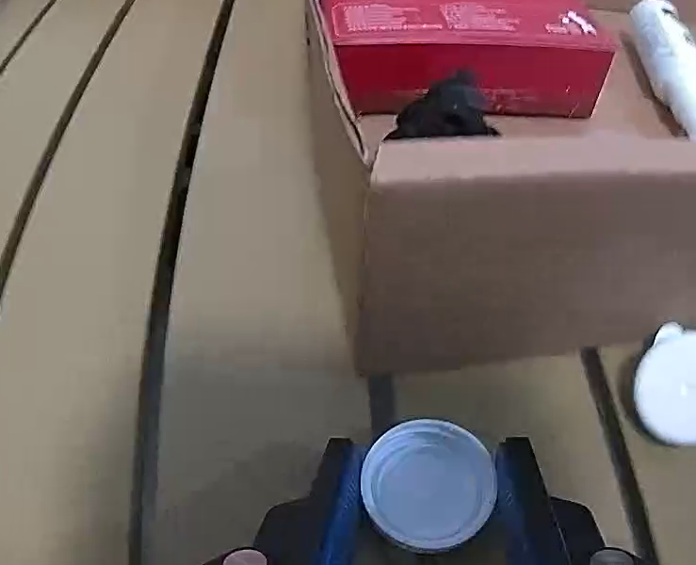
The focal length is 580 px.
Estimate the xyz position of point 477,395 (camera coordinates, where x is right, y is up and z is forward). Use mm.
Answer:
(32, -28, 140)

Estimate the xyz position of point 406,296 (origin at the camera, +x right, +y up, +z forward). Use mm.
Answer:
(11, -3, 113)

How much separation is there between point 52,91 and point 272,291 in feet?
0.51

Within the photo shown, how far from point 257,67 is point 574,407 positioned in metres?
0.18

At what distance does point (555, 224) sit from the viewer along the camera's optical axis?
10.0cm

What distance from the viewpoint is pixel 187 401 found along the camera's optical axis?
0.455 ft

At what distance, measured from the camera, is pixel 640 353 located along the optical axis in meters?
0.15

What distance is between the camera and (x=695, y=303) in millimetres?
135

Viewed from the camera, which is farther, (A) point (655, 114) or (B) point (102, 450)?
(A) point (655, 114)

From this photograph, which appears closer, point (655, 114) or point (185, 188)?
point (185, 188)

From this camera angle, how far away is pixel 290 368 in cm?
14.5

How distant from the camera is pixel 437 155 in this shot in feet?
0.30

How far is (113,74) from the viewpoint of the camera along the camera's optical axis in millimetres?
229

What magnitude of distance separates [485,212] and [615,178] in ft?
0.08

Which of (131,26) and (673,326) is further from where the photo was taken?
(131,26)

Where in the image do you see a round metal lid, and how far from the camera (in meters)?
(428, 496), 0.115 meters

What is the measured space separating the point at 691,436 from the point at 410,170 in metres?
0.10

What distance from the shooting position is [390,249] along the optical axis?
10.0 centimetres
